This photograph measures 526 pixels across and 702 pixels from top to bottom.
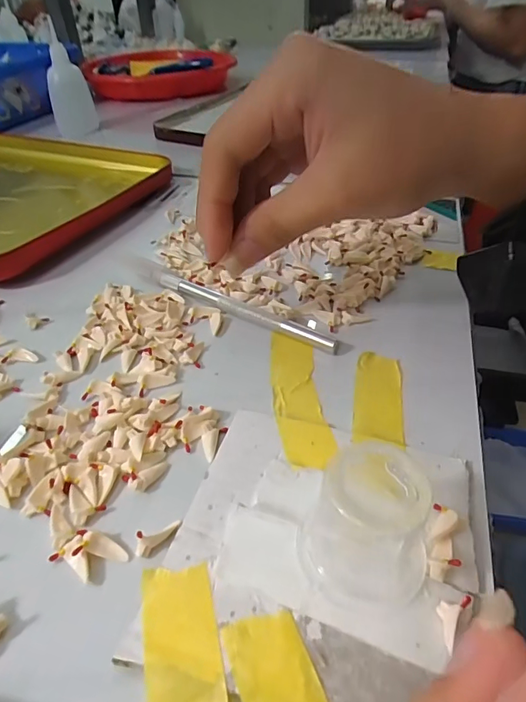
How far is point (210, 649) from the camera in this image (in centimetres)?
12.3

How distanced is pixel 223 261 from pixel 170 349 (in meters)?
0.053

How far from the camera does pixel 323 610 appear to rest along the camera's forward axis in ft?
0.419

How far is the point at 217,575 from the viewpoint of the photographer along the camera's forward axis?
137 millimetres

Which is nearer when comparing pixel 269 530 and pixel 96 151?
pixel 269 530

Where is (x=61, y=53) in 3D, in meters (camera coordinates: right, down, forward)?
(-0.201, -0.297, 0.456)

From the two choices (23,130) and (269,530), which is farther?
(23,130)

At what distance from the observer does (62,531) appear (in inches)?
5.92

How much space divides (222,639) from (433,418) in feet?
0.377

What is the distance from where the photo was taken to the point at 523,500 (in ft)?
3.301

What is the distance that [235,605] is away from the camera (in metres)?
0.131

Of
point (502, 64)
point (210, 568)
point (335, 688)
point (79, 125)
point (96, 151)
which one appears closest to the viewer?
point (335, 688)

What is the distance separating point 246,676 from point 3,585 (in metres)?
0.080

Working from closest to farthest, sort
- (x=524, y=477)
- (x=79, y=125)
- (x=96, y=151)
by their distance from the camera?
(x=96, y=151)
(x=79, y=125)
(x=524, y=477)

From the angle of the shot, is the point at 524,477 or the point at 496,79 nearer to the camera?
the point at 524,477

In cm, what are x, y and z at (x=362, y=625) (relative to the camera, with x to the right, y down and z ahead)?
(2.7, 7.5, 12.5)

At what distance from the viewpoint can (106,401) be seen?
0.629 feet

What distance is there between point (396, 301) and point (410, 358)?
0.151 feet

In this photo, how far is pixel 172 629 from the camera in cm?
12.7

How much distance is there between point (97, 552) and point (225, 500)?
4.3 centimetres

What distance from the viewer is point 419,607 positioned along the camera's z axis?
129 mm

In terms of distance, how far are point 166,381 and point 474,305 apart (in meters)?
0.146

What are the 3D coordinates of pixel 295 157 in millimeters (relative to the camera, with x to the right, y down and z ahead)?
(15, -87, 206)
